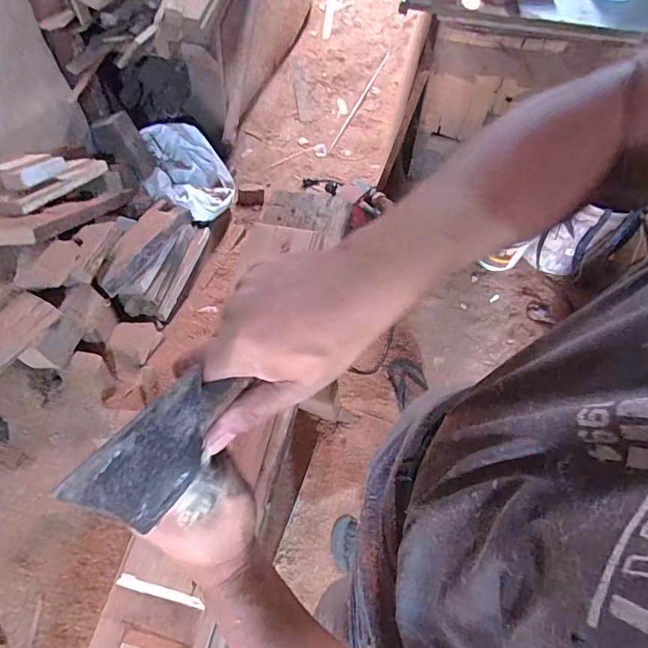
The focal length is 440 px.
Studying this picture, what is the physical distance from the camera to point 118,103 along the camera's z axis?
1610 mm

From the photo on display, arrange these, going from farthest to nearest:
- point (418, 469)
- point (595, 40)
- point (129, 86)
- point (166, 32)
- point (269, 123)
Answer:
point (269, 123) → point (129, 86) → point (166, 32) → point (595, 40) → point (418, 469)

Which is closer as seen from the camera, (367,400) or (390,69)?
(367,400)

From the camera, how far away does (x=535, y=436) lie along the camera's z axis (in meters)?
0.244

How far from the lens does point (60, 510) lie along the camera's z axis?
3.260ft

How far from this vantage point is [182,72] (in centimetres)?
150.2

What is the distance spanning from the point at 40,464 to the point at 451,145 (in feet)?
5.084

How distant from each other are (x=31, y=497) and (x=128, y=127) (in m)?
1.099

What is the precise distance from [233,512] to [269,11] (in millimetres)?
2159

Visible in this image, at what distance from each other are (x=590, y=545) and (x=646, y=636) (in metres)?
0.043

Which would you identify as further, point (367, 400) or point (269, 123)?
point (269, 123)

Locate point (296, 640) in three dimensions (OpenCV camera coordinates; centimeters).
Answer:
(-1.9, 21.7, 30.4)

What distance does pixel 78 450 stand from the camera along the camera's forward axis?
3.519 ft

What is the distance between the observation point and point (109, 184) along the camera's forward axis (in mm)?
1363

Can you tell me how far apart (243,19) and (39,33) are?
83.2 centimetres

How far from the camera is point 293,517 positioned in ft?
3.807

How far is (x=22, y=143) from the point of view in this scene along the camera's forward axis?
1113 mm

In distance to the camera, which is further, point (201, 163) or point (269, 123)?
point (269, 123)

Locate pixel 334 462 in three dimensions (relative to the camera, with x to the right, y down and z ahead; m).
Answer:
(0.028, 0.378, 1.211)

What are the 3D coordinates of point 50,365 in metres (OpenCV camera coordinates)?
(-0.625, 0.095, 1.014)

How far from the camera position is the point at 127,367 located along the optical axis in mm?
1164

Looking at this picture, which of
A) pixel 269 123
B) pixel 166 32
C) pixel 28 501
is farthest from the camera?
pixel 269 123

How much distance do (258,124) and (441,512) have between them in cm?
201.8
